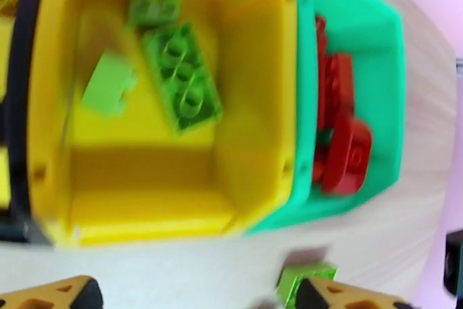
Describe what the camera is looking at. The camera looks down at a yellow bin and a teal-green bin side by side on a pale surface. Green blocks are in the yellow bin and red blocks are in the teal one, while another green block sits on the surface near the gripper. The picture is rather blurry.
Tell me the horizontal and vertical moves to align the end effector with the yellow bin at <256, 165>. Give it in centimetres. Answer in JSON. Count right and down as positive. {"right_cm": 3.1, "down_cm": -0.8}
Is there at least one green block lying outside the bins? Yes, there is.
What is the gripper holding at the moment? It doesn't appear to be holding anything; its fingers are apart, with a green block near one of them.
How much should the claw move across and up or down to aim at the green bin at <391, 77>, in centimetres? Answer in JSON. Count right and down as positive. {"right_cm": 15.1, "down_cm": -5.6}
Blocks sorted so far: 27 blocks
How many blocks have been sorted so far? 27 blocks
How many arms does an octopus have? An octopus has eight arms.
